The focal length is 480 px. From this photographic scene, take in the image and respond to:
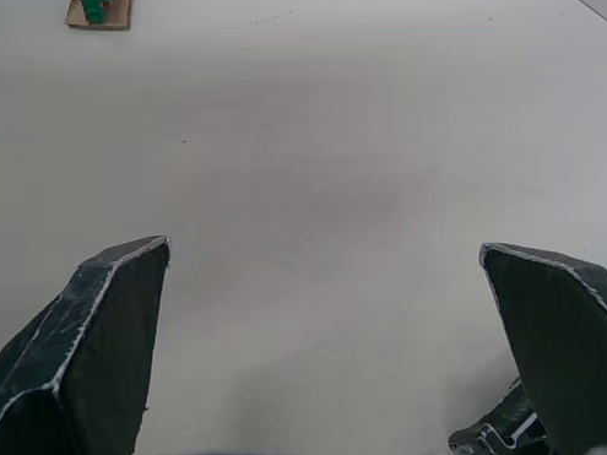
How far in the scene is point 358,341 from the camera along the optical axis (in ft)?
0.487

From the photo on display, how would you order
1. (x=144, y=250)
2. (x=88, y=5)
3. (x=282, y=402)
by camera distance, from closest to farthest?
(x=144, y=250)
(x=282, y=402)
(x=88, y=5)

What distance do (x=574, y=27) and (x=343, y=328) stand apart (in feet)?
0.823

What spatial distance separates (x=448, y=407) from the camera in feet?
0.453

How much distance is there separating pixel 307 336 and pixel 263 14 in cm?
18.6

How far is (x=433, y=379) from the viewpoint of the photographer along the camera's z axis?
0.142 meters

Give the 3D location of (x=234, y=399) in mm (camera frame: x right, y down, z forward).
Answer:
(-19, 47, 133)

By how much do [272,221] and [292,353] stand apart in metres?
0.052

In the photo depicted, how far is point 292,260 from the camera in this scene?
16.6 centimetres

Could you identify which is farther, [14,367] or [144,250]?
[144,250]

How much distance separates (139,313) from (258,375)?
64mm

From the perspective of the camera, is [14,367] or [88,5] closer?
[14,367]

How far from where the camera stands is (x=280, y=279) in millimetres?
161

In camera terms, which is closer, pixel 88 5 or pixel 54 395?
pixel 54 395

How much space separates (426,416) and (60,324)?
0.348ft

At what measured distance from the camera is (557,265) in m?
0.078

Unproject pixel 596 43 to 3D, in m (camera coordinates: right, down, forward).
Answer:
(0.171, -0.107, 0.273)

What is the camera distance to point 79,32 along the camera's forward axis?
23.6cm

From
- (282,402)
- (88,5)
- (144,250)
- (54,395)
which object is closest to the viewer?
(54,395)

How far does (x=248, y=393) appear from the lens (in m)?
0.136

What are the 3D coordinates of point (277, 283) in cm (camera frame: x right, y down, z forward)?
(-0.8, 1.9, 15.9)

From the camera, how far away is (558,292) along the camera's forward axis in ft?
0.256
